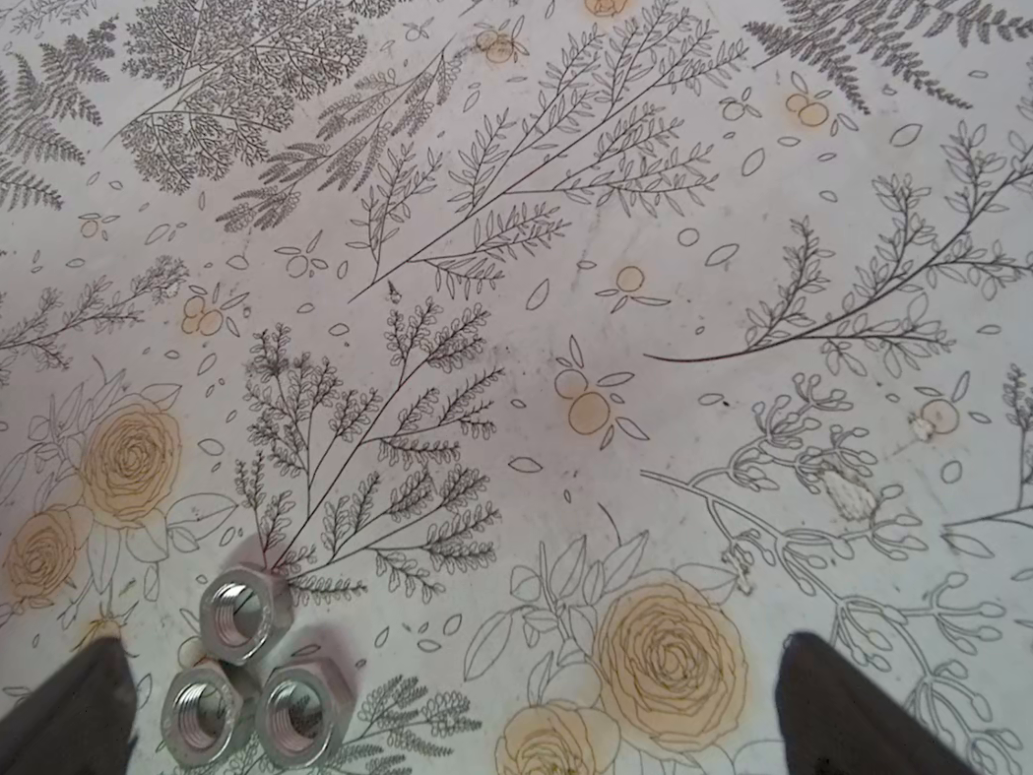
the silver nut at pixel (305, 710) width estimate	3 centimeters.
